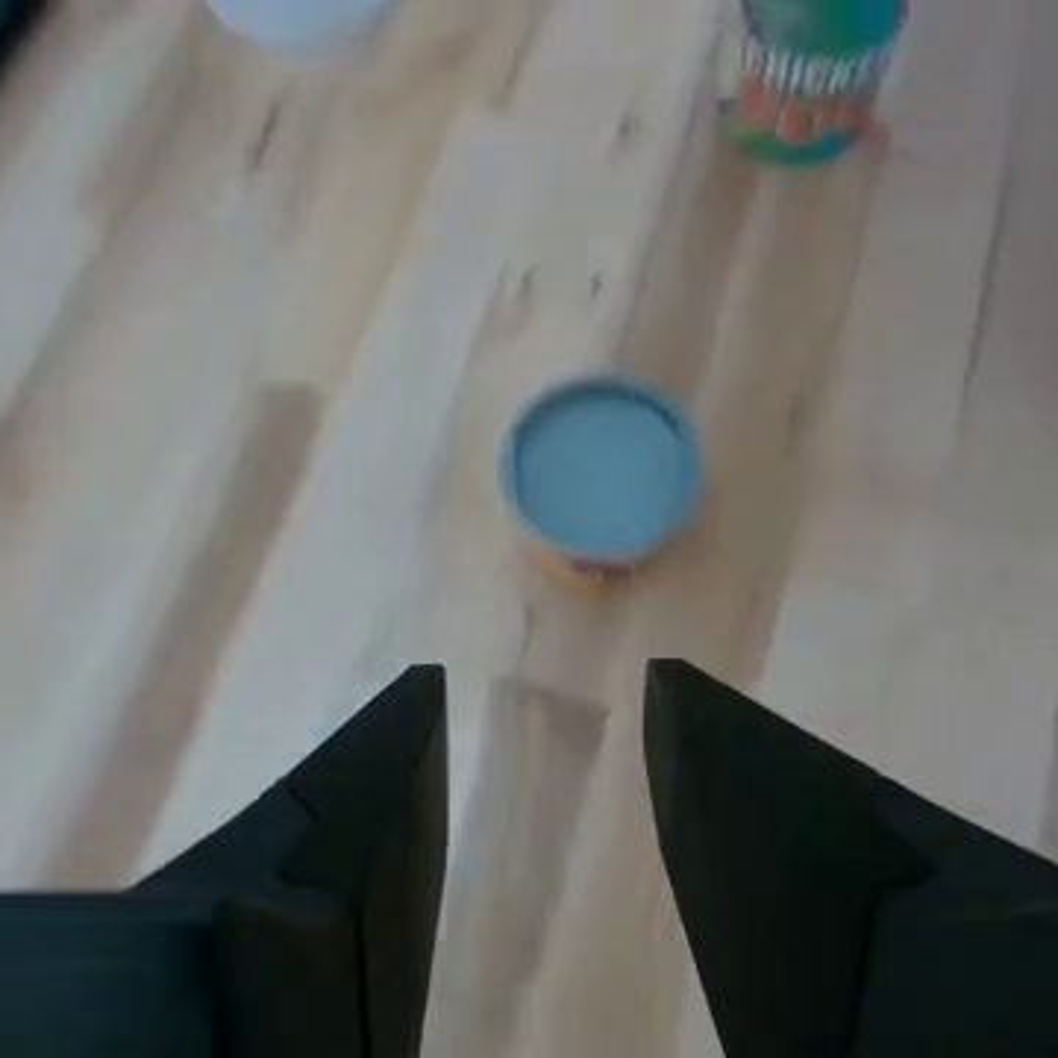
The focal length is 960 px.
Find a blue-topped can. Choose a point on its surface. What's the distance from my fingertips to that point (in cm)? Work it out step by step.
Where the fingertips would meet: pixel (544, 705), depth ~ 11.0 cm
Blue-topped can: pixel (603, 468), depth ~ 31.0 cm
Ahead = object depth - fingertip depth = 31.0 - 11.0 = 20.0 cm
Right of the fingertips ~ 3.8 cm
Down from the fingertips ~ -4.2 cm
Distance = sqrt(ahead**2 + right**2 + down**2) = sqrt(20.0**2 + 3.8**2 + (-4.2)**2) = 20.8 cm
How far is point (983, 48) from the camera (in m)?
0.391
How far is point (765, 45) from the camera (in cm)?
34.4
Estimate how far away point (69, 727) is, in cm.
33.1
